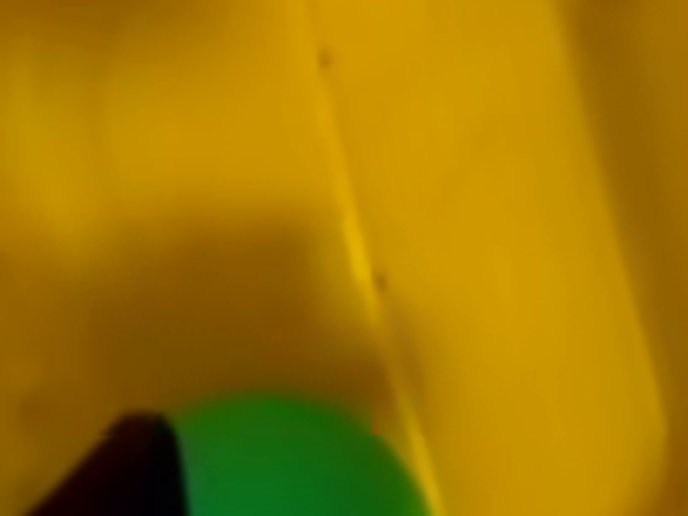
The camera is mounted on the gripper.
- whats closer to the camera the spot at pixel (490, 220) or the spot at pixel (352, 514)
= spot at pixel (352, 514)
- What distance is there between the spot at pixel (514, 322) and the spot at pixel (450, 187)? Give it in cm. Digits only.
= 3.0
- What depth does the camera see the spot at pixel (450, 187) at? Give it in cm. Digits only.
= 25.1
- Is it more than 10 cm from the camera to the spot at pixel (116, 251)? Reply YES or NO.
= YES
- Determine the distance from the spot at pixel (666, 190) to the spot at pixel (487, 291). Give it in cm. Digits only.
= 4.0
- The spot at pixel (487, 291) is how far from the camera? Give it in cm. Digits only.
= 25.5
